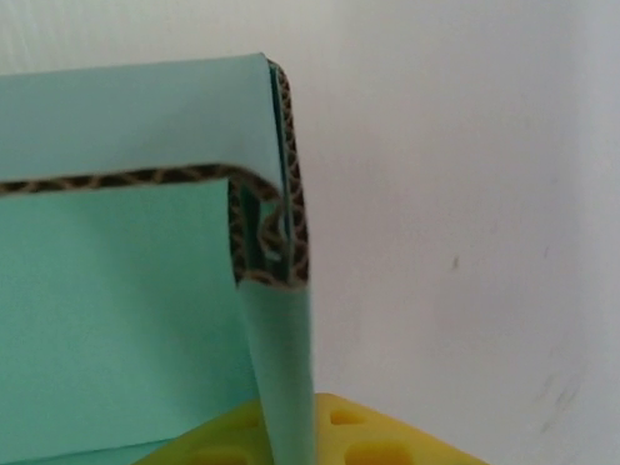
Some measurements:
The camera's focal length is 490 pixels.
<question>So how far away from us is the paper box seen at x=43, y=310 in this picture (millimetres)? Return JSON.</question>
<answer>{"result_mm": 129}</answer>
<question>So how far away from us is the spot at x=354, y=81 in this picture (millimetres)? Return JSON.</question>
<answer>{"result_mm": 145}</answer>
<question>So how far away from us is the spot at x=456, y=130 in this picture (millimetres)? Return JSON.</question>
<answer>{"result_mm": 164}</answer>
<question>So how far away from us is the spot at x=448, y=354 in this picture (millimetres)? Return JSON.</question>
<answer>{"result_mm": 189}</answer>
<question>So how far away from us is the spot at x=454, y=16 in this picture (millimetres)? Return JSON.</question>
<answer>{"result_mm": 152}</answer>
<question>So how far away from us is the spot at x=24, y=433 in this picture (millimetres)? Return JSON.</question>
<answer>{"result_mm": 139}</answer>
